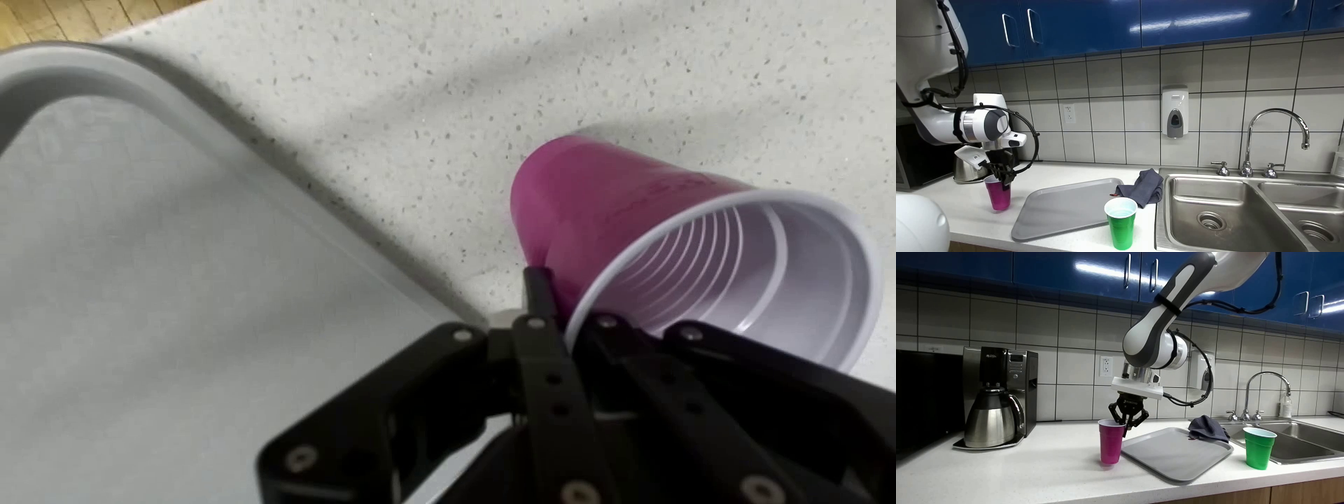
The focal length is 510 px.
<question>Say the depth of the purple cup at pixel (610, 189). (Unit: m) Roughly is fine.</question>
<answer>0.15</answer>
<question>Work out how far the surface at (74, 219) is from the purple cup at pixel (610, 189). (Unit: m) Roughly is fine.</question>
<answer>0.23</answer>
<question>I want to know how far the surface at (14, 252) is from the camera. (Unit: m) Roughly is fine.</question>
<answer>0.23</answer>
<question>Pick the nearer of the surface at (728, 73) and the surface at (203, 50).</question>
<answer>surface at (203, 50)</answer>
